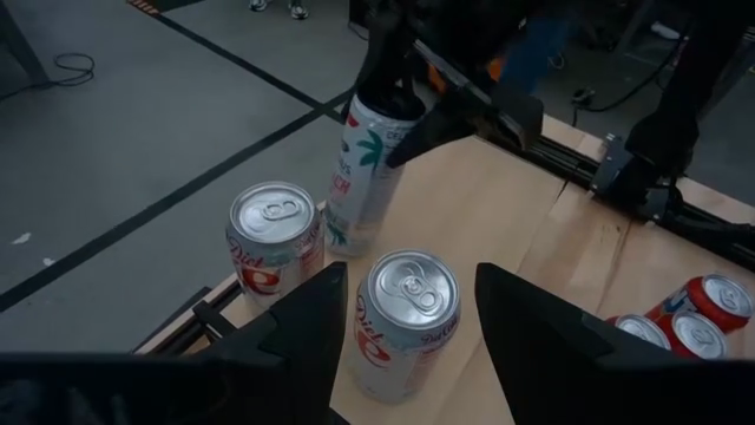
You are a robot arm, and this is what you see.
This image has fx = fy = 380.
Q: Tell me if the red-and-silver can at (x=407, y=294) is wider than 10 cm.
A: No.
